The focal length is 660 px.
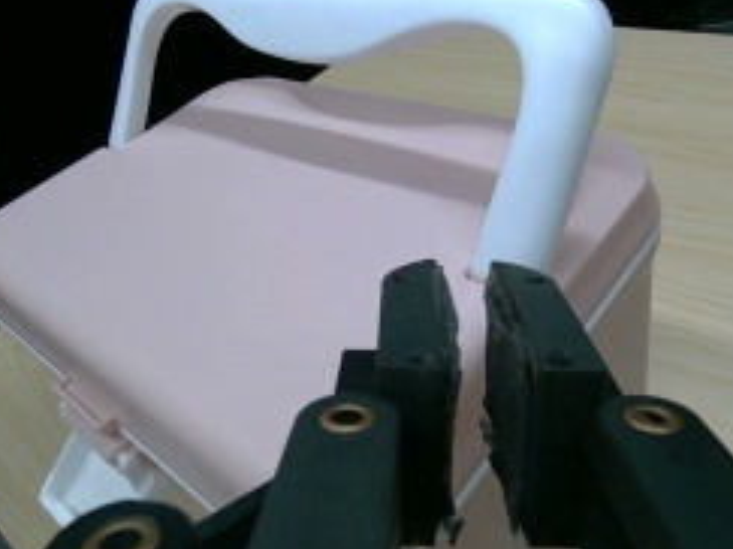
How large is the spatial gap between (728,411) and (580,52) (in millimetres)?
206

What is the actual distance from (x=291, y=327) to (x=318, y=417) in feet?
0.34

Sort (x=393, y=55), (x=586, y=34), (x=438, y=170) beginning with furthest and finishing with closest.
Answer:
(x=393, y=55), (x=438, y=170), (x=586, y=34)

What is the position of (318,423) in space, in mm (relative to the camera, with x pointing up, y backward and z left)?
(-15, -66, 5)

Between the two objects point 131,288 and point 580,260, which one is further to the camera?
point 131,288

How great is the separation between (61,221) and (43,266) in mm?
24

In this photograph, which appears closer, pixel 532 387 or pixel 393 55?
pixel 532 387

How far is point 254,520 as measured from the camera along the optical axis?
0.07m

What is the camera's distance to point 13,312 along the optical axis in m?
0.22

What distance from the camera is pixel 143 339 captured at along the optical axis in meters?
0.18

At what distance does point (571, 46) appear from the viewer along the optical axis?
0.15m

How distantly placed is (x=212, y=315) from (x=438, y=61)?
19.85 inches

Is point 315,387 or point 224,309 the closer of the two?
point 315,387

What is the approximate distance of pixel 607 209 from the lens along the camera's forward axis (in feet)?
0.58

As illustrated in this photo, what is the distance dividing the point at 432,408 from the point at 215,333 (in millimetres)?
110

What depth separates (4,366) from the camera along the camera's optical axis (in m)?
0.44

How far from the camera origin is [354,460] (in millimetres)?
61

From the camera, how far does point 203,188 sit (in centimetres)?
22.9

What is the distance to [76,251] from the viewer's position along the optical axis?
219mm

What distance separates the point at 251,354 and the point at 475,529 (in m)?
0.07

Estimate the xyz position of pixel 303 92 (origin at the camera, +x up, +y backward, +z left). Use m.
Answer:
(0.074, -0.267, 0.025)

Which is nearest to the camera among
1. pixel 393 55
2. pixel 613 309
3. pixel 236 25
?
pixel 613 309

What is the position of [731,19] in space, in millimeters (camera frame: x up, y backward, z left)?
(720, -1778, -1030)
